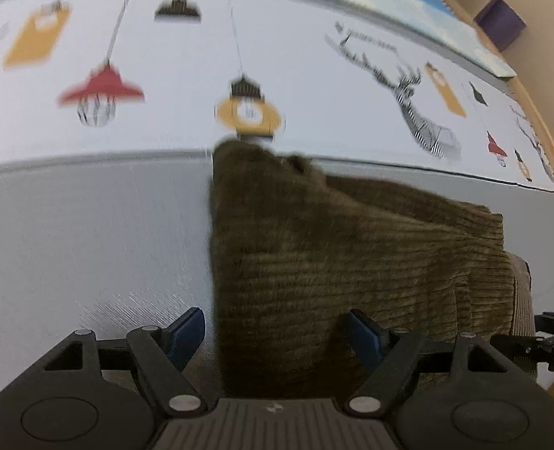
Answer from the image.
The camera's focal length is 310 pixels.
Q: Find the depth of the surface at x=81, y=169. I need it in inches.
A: Estimated at 7.3 inches.
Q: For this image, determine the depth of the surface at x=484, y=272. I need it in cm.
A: That's 22.7 centimeters.
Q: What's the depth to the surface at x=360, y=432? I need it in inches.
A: Roughly 1.9 inches from the viewpoint.
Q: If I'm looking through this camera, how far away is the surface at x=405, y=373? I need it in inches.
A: Approximately 2.8 inches.
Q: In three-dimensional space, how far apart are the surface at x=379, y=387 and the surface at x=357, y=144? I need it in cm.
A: Estimated: 26.7 centimeters.
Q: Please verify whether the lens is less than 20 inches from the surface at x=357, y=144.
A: Yep.
